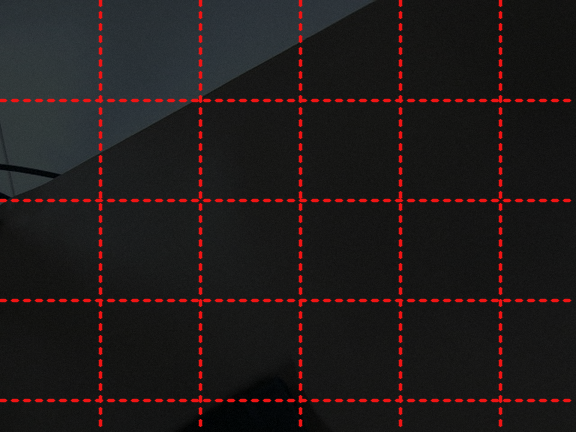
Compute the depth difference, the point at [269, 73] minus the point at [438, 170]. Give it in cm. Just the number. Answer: 5.8
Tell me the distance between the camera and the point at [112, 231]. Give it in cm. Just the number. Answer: 31.3
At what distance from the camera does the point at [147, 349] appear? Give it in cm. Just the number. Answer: 27.5
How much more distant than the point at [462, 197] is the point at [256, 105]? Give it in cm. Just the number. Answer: 6.1
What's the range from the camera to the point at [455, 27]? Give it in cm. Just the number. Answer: 30.3
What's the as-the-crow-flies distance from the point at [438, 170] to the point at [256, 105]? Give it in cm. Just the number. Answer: 14.4
